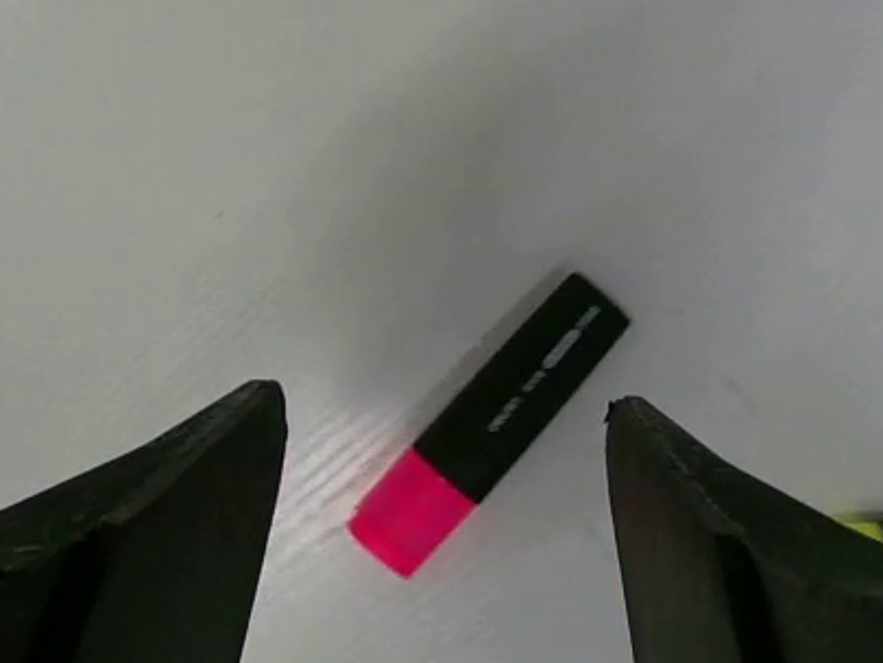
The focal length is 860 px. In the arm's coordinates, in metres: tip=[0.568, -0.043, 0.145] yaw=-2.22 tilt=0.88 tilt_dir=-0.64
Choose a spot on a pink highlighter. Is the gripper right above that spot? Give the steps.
Pink highlighter: pixel (506, 404)
Going straight down, the gripper lands at: (461, 365)
Offset right in the picture ≈ 0.014 m
Offset up in the picture ≈ -0.011 m
Picture right, in the arm's axes = (cos(yaw), sin(yaw)) = (cos(-2.22), sin(-2.22)) = (-0.605, -0.797)
Picture up, in the arm's axes = (-sin(yaw), cos(yaw)) = (0.797, -0.605)
Move = offset right × picture right + offset up × picture up = 0.014 × (-0.605, -0.797) + (-0.011) × (0.797, -0.605) = (-0.017, -0.005) m
Target = tip + move = (0.568, -0.043) + (-0.017, -0.005) = (0.551, -0.048) m
Distance to move = √((-0.017)² + (-0.005)²) = 0.018 m
Lined up (within 0.02 m)? 0.018 < 0.02, so yes
